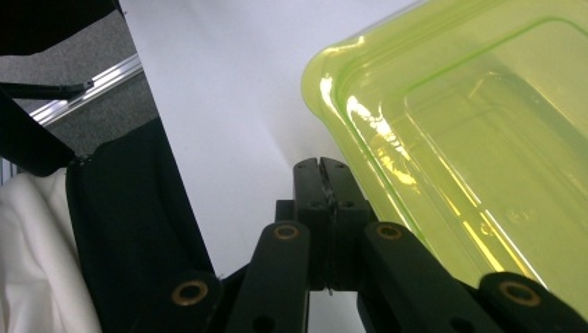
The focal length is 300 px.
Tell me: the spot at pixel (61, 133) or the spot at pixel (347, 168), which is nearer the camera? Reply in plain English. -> Weighing the spot at pixel (61, 133) against the spot at pixel (347, 168) for camera distance, the nearer is the spot at pixel (347, 168).
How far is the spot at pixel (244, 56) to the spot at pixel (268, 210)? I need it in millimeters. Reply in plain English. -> Measured in 3D, the distance from the spot at pixel (244, 56) to the spot at pixel (268, 210) is 96mm.
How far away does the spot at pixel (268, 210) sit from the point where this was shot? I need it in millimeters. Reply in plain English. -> Looking through the camera, the spot at pixel (268, 210) is about 144mm away.
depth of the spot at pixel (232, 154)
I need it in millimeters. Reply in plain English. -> The depth of the spot at pixel (232, 154) is 159mm.
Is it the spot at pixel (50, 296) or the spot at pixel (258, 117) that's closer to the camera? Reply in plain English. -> Of the spot at pixel (50, 296) and the spot at pixel (258, 117), the camera is closer to the spot at pixel (258, 117).
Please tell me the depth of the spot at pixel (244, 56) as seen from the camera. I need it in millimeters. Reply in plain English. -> The distance from the camera to the spot at pixel (244, 56) is 181mm.
